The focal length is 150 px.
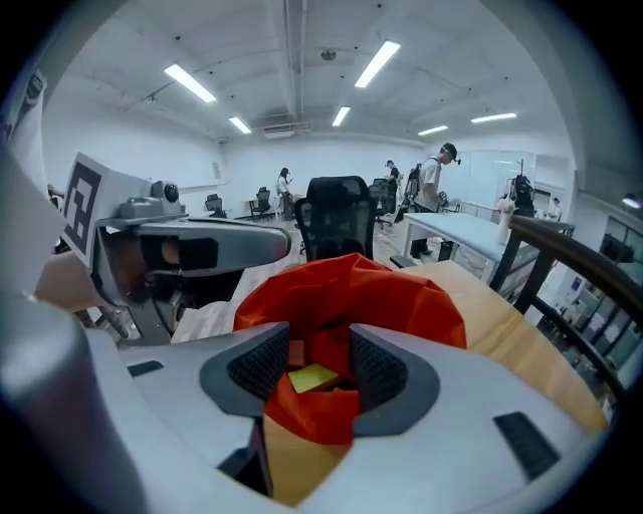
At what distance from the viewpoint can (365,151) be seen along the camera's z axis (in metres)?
4.773

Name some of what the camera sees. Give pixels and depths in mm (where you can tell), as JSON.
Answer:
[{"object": "red fabric container", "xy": [402, 302], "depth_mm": 131}, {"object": "yellow block", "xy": [314, 376]}, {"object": "office chair", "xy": [338, 216], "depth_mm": 885}, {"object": "tan block", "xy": [297, 353]}]

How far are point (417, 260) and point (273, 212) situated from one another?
500.0 cm

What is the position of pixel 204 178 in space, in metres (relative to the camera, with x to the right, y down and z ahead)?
(-3.435, -2.259, 3.712)

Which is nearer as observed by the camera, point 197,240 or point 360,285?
point 197,240

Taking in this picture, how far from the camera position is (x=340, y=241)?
93.9 cm

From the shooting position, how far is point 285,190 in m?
4.184

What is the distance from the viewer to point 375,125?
433.6 centimetres

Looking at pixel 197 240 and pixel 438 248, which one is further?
pixel 438 248

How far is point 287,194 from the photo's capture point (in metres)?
4.250

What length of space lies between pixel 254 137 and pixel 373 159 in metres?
4.366

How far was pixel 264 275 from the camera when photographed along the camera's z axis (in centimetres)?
200.6

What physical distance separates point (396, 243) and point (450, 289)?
2.600m

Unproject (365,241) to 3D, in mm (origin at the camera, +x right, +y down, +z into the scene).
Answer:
(303, -72, 946)

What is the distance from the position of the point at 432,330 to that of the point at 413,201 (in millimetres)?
2149

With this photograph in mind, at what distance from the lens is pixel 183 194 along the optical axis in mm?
2971

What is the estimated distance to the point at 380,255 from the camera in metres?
2.380

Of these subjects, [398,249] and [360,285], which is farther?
[398,249]
